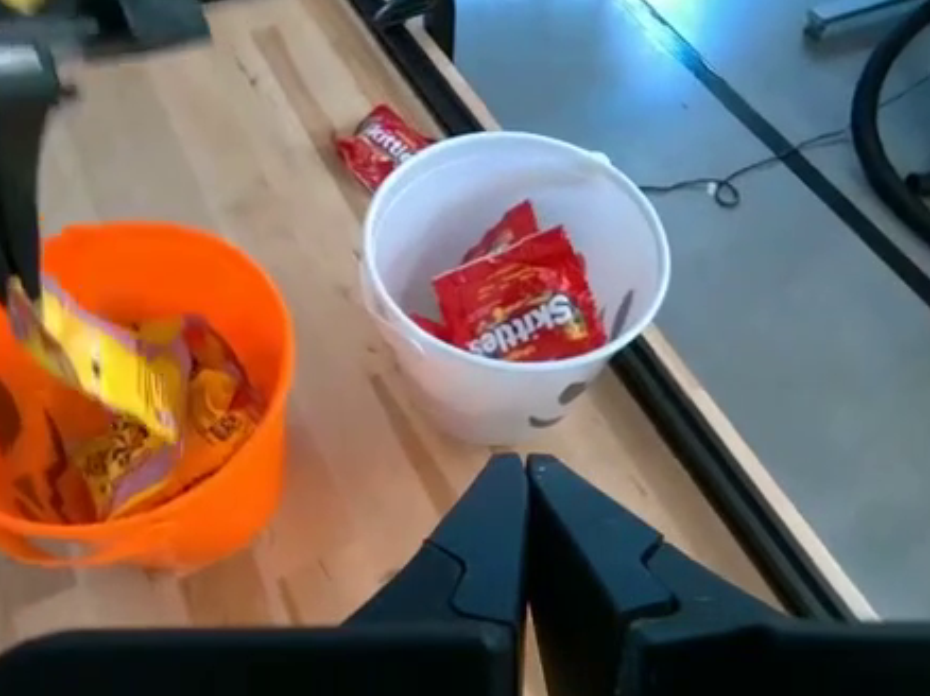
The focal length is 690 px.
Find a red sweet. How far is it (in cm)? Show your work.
Location: (517, 298)
Edge pixels: (450, 333), (587, 283)
Span in pixels = sqrt((587 - 450)^2 + (333 - 283)^2) = 146 px
Physical span ≈ 7.6 cm
Depth = focal length * physical span / span in pixels = 690 * 7.6 / 146 = 35.9 cm
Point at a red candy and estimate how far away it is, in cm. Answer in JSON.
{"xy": [383, 143], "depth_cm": 50.1}
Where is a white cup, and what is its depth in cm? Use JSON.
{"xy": [491, 399], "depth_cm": 32.9}
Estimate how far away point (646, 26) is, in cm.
212.8
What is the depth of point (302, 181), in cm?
49.2
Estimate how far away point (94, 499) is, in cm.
34.4
